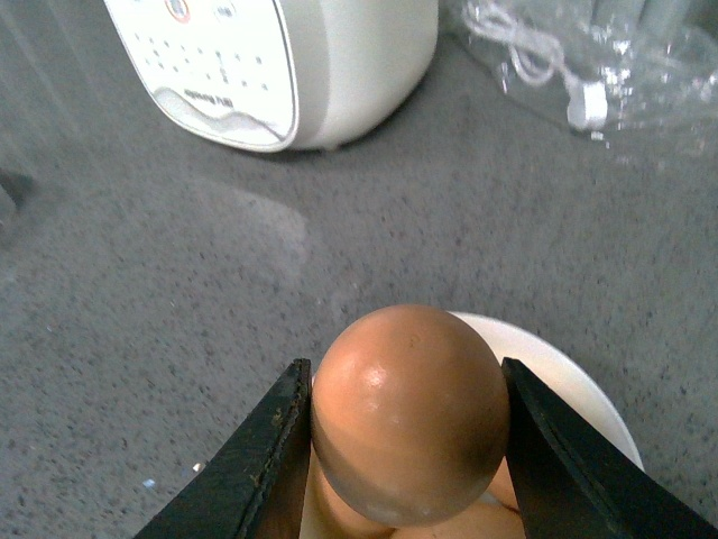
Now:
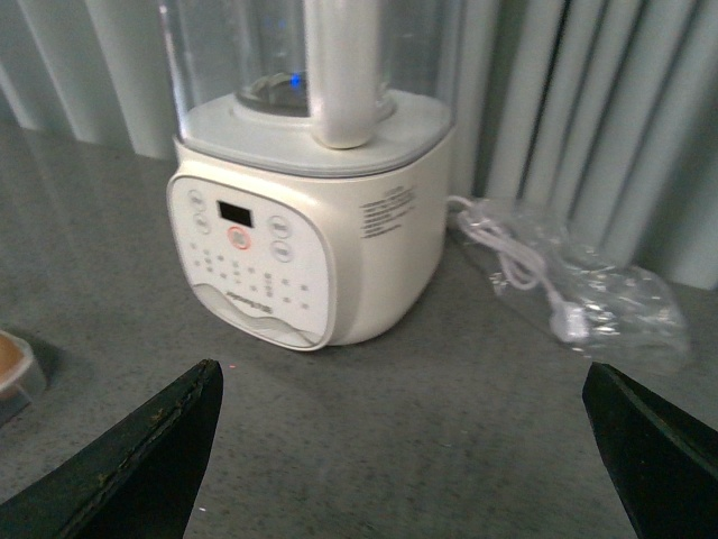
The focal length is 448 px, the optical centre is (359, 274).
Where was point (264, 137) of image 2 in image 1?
out of view
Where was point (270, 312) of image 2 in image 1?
[232, 106]
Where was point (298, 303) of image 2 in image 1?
[258, 85]
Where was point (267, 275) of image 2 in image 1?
[217, 53]
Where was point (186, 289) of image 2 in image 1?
[157, 114]
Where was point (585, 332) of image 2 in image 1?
[605, 113]
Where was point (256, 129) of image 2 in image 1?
out of view
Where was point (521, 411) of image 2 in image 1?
[522, 200]
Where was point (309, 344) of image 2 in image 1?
[278, 139]
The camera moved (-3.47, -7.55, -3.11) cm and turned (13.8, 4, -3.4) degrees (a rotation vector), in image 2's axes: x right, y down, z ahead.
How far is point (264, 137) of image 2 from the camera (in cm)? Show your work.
In image 1: out of view, so can't triangulate
Estimated depth ~ 31.1 cm
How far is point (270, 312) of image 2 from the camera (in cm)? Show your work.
In image 1: (232, 106)
Lens distortion: small
With the camera's turn undone = (232, 106) rotated by (-13.8, -4, 3.4) degrees = (213, 211)
Parallax in y = 211 - 312 = -101 px
Pixels from centre = 211 - 274 = -63 px
Depth = (focal length * move down - pixels from centre * move ahead) / parallax = (448 * (-7.55) - (-63) * (-3.11)) / (-101) = (-3382.4 - 195.93) / (-101) = -3578.33 / (-101) = 35.4 cm
